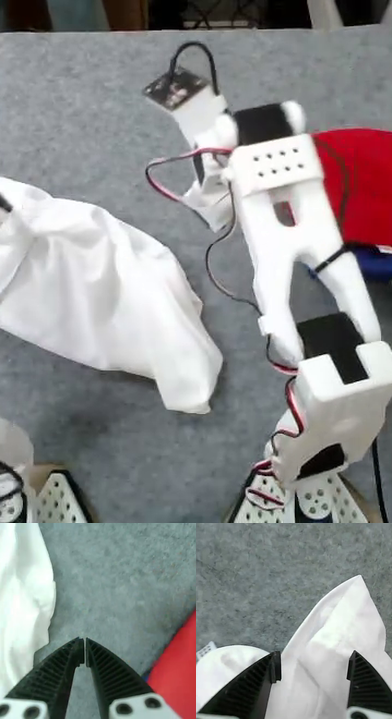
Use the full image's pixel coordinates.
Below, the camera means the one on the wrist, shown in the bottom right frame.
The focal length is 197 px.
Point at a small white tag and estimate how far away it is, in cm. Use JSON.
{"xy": [205, 650], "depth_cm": 14.9}
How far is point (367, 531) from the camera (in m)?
0.17
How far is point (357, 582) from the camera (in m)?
0.16
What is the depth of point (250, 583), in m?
0.15
